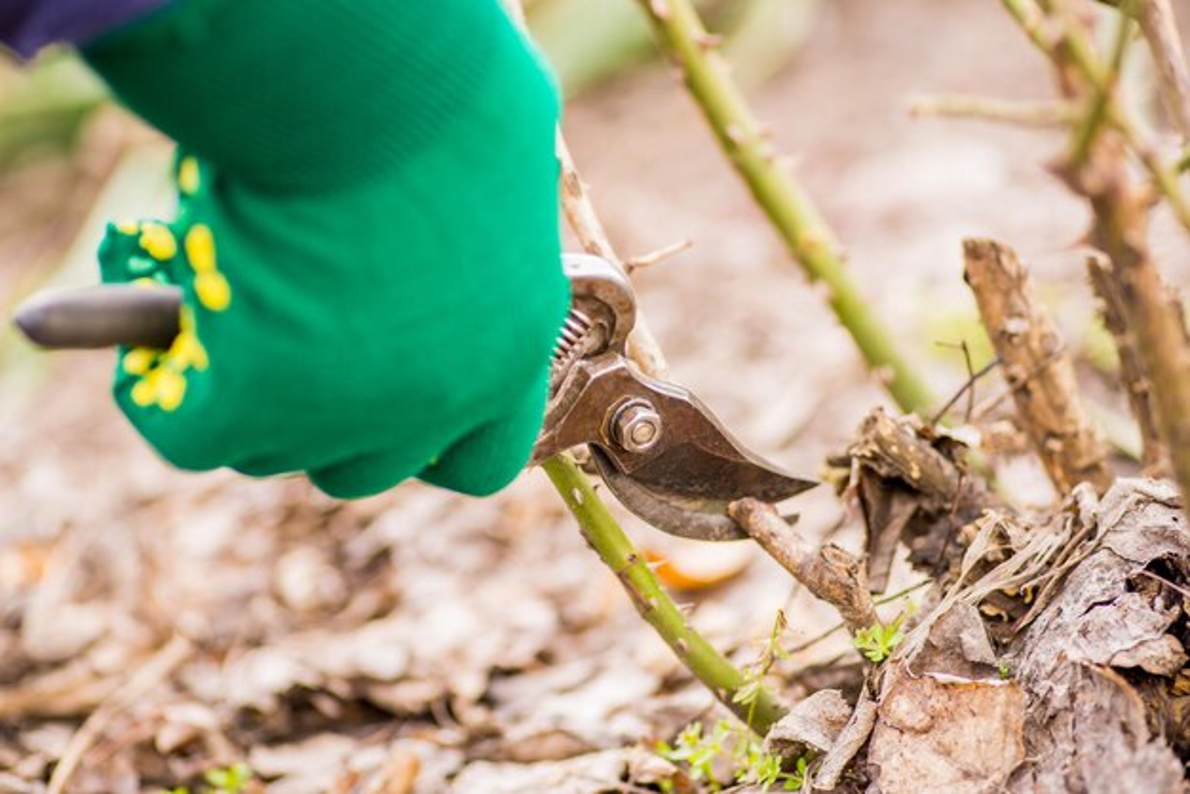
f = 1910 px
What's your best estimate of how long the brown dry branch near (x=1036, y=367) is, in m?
approx. 0.084 m
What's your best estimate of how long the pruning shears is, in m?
approx. 0.212 m
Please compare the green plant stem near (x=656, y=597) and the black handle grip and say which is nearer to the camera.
the black handle grip
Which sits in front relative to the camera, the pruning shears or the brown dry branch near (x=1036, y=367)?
the pruning shears
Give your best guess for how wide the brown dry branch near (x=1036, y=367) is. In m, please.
approx. 0.019 m
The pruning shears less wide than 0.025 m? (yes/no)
no
